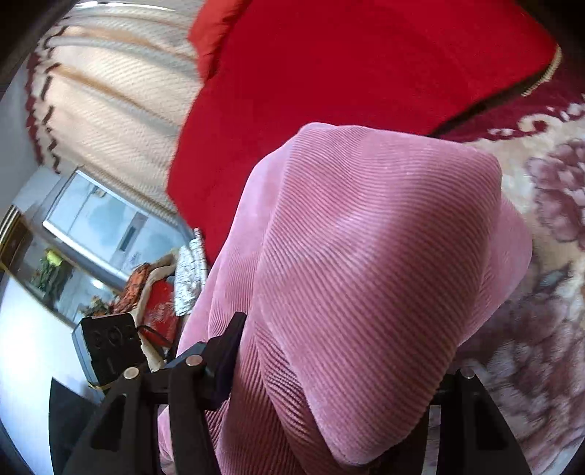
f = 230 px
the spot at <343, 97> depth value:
12.0 inches.
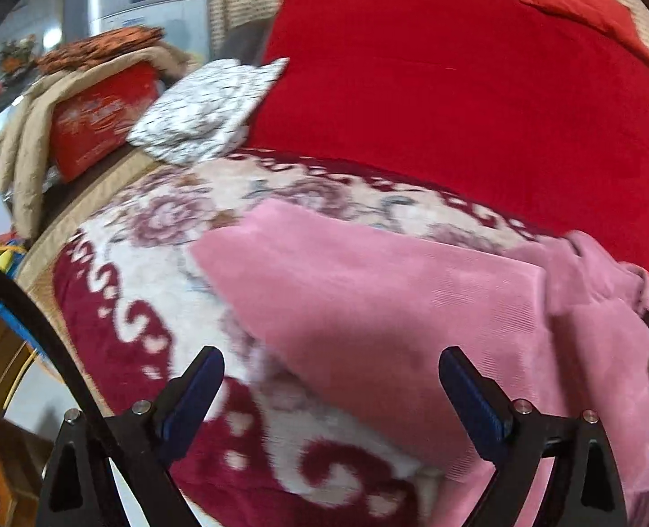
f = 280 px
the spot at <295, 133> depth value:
20.0 inches.
